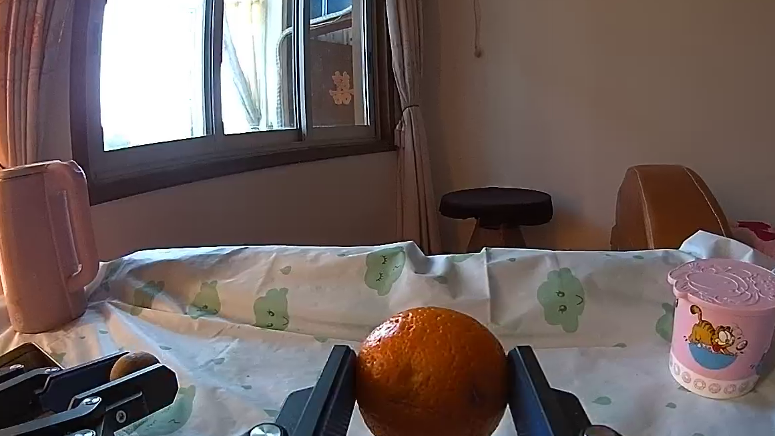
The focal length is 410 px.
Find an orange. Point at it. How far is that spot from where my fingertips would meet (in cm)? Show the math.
Where the fingertips would meet: at (432, 362), depth ≈ 12.9 cm
Orange: at (432, 380), depth ≈ 10.2 cm
Ahead = object depth − fingertip depth = 10.2 − 12.9 = -2.7 cm
Right of the fingertips ≈ 0.0 cm
Down from the fingertips ≈ -0.3 cm
Distance = √(ahead² + right² + down²) = √((-2.7)² + 0.0² + (-0.3)²) = 2.7 cm
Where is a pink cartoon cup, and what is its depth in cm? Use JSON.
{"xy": [729, 302], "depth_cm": 22.5}
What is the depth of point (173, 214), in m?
1.231
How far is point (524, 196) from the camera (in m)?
2.109
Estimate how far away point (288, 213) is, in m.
1.727
